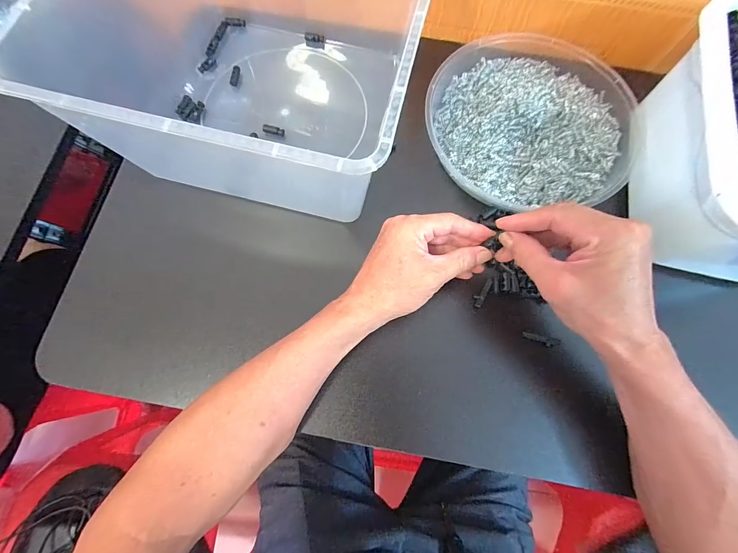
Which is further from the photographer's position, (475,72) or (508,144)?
(475,72)

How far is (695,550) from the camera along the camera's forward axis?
23.6 cm

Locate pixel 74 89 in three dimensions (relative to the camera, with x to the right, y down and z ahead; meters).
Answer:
(-0.354, -0.225, 0.382)

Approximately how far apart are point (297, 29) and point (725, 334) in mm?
690

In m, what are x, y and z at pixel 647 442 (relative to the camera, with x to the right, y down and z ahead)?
(0.214, 0.127, 0.245)

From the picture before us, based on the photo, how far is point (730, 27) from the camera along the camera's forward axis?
274 millimetres

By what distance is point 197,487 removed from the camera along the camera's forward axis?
22.8cm

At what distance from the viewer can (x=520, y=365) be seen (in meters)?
0.355

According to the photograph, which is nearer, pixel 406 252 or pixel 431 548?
pixel 406 252

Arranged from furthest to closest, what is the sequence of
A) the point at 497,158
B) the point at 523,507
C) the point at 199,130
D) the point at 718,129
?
the point at 523,507, the point at 497,158, the point at 718,129, the point at 199,130

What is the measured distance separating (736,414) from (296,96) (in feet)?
2.237

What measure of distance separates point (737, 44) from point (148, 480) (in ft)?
1.882

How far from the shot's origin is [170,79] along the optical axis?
46.8 centimetres

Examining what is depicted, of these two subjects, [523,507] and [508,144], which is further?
[523,507]

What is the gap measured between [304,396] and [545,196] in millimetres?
318

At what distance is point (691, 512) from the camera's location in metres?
0.233

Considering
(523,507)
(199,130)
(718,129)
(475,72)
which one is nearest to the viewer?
(199,130)

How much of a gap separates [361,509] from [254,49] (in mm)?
621

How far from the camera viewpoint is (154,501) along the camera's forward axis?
22.0 centimetres

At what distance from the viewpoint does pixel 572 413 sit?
0.320 m

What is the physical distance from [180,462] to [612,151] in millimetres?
513

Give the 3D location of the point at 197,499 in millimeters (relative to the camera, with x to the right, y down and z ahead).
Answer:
(-123, 160, 229)

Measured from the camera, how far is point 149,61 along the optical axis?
0.452 metres
